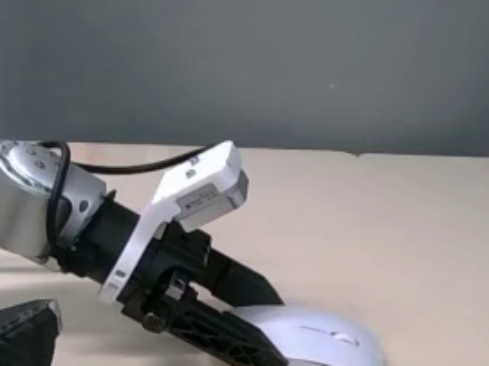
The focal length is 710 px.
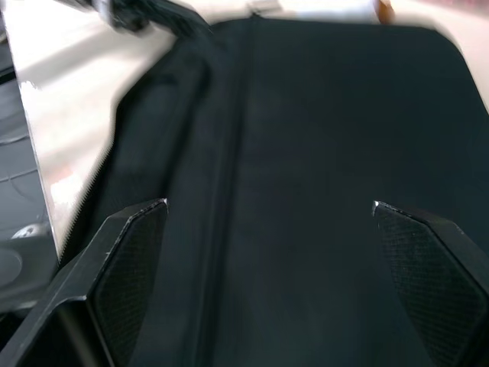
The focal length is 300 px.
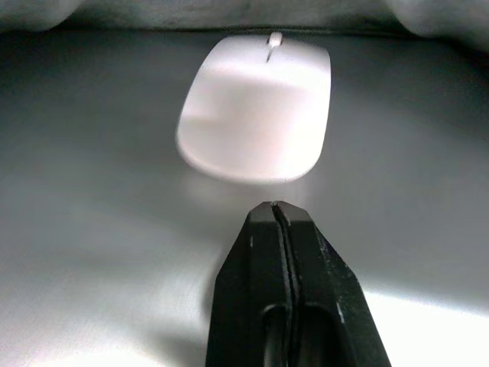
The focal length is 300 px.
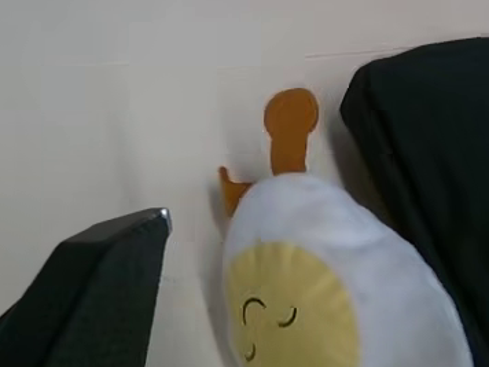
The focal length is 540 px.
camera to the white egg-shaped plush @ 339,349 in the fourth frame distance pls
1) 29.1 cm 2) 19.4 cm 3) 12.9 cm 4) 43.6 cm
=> 3)
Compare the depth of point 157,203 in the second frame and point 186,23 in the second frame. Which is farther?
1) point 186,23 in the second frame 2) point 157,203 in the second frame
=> 1)
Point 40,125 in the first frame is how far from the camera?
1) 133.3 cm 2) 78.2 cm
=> 2)
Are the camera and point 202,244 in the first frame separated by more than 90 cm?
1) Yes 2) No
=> 2)
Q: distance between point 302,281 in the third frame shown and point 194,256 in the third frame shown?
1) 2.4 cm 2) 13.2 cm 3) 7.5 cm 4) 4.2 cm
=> 4)
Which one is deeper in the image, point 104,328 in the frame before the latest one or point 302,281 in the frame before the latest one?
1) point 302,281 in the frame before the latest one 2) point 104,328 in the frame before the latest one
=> 2)
